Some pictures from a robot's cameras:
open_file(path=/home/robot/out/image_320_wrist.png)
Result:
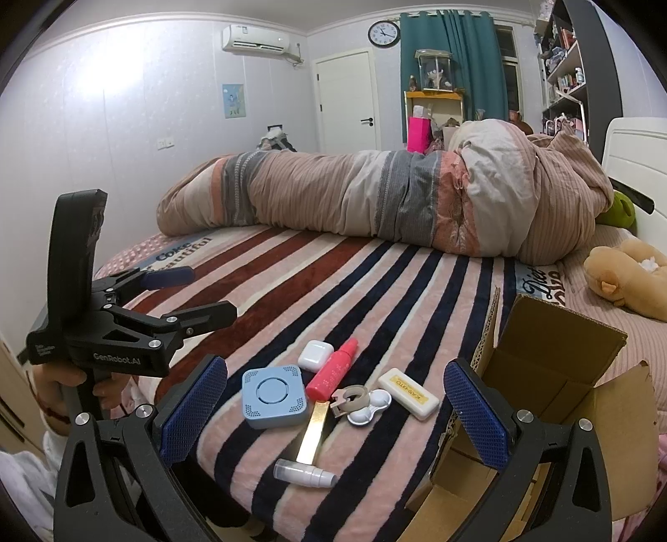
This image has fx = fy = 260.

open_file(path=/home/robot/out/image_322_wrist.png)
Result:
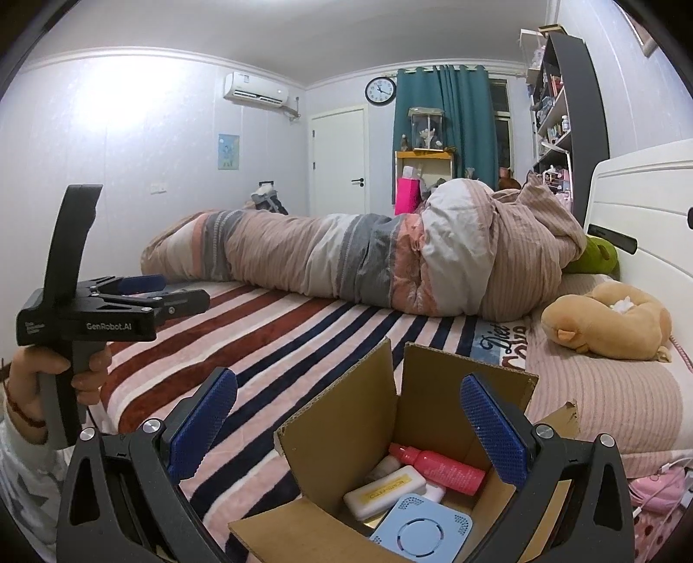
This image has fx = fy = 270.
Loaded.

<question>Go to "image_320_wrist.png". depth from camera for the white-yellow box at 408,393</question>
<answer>28.0 cm.</answer>
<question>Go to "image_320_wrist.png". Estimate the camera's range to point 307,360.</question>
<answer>34.6 cm.</answer>
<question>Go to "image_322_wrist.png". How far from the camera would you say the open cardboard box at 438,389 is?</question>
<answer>23.4 cm.</answer>
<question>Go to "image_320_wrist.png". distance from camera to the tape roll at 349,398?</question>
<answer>28.1 cm.</answer>
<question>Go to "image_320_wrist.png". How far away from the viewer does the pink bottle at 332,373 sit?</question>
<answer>31.1 cm.</answer>
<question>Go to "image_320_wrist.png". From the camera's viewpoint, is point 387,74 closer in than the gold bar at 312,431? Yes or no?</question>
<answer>No.</answer>
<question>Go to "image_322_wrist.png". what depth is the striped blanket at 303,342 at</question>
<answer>58.0 cm.</answer>
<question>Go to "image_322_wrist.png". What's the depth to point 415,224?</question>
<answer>66.8 cm.</answer>
